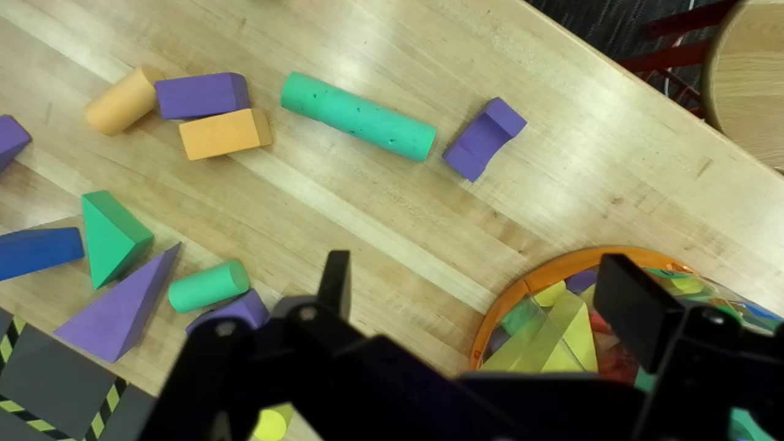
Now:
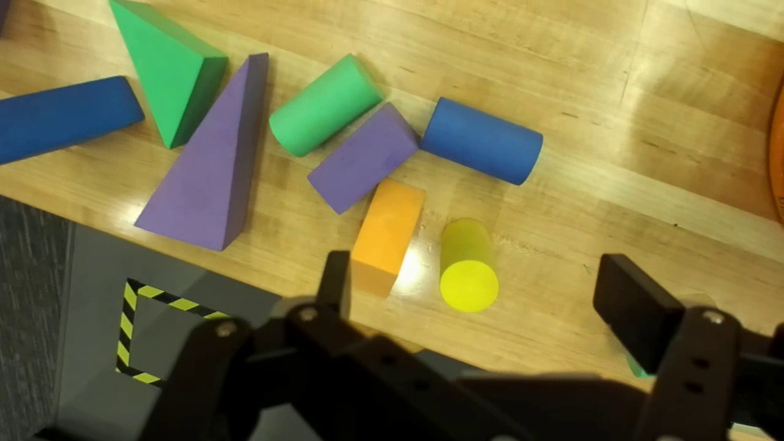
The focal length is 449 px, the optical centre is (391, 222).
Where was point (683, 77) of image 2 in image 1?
[426, 316]
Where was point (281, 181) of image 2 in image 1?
[170, 319]
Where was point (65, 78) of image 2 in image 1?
[32, 217]
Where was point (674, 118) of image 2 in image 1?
[419, 337]
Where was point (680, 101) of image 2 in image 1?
[424, 329]
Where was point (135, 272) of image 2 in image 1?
hidden
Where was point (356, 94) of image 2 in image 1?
[227, 288]
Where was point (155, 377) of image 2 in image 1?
[19, 406]
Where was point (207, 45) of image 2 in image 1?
[142, 227]
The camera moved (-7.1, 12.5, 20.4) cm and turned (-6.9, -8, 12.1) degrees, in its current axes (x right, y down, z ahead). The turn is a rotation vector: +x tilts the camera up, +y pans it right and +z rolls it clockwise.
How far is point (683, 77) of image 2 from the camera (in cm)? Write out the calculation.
Same point in image 1: (426, 316)
Lens distortion: small
With the camera's turn undone = (426, 316) rotated by (6.9, 8, -12.1) degrees = (502, 246)
Parallax in x = 502 - 683 = -181 px
Pixels from centre = 502 - 391 = 111 px
Depth = (focal length × move right - pixels from centre × move ahead) / parallax = (449 × (-7.1) - 111 × 20.4) / (-181) = (-3187.9 - 2264.4) / (-181) = -5452.3 / (-181) = 30.1 cm
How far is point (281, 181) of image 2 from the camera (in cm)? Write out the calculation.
Same point in image 1: (170, 319)
Lens distortion: small
With the camera's turn undone = (170, 319) rotated by (6.9, 8, -12.1) degrees = (264, 295)
Parallax in y = 295 - 181 = 114 px
Pixels from centre = 295 - 222 = 73 px
Depth = (focal length × move down - pixels from centre × move ahead) / parallax = (449 × 12.5 - 73 × 20.4) / 114 = (5612.5 - 1489.2) / 114 = 4123.3 / 114 = 36.2 cm
